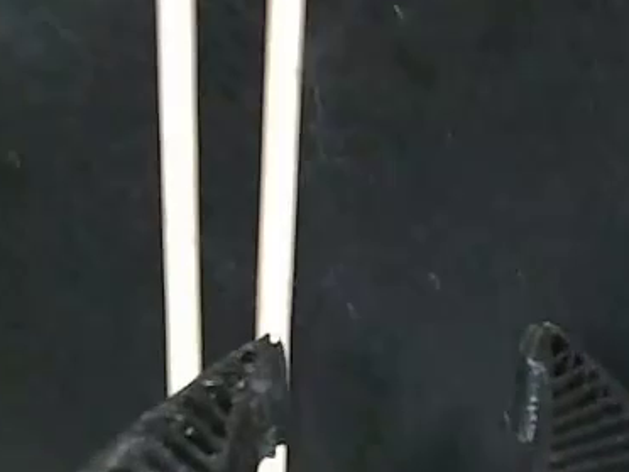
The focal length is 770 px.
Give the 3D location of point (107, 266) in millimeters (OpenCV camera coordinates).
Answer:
(-40, 6, 151)

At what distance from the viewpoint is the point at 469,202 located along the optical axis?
151mm

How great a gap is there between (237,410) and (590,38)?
9.8cm

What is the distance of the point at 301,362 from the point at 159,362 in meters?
0.03

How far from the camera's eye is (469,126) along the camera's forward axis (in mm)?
150

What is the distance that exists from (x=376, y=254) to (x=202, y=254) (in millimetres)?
34

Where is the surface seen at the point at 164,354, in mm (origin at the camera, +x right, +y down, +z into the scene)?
(-30, 24, 153)

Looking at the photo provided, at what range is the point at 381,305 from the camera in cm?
15.3

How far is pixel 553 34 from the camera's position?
14.9cm

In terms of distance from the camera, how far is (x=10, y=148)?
5.88 inches

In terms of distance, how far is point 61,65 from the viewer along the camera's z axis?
0.485ft

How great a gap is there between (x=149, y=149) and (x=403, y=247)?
0.05 meters

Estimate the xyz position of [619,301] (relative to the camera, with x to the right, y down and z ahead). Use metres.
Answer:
(0.062, 0.013, 0.154)

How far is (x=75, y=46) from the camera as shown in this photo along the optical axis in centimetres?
14.8

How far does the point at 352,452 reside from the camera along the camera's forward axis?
6.12 inches

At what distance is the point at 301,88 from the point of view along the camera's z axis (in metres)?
0.15

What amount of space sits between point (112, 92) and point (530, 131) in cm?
8.1

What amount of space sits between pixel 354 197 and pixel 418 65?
0.03 meters
